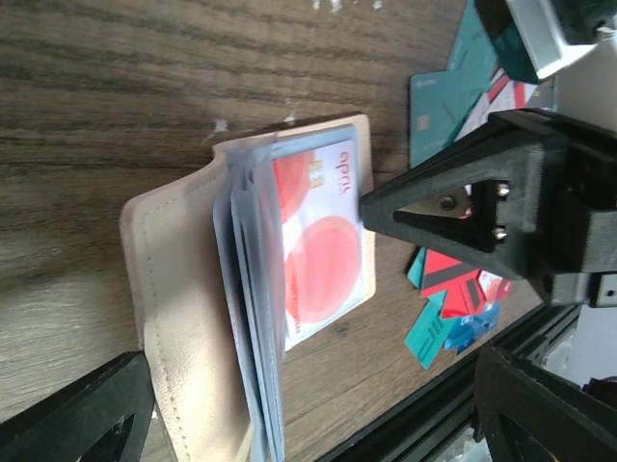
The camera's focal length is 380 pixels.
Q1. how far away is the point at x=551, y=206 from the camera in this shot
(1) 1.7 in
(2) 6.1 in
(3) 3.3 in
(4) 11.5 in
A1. 2

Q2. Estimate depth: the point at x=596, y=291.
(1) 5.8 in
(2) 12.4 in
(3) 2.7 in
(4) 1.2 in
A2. 1

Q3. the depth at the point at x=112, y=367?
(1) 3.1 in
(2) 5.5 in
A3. 1

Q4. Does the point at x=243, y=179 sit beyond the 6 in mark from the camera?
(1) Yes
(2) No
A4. 2

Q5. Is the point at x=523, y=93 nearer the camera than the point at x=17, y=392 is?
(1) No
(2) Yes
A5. 1

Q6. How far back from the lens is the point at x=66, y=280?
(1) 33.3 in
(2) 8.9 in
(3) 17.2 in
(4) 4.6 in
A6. 4

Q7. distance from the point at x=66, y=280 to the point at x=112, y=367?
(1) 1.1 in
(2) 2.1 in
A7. 2

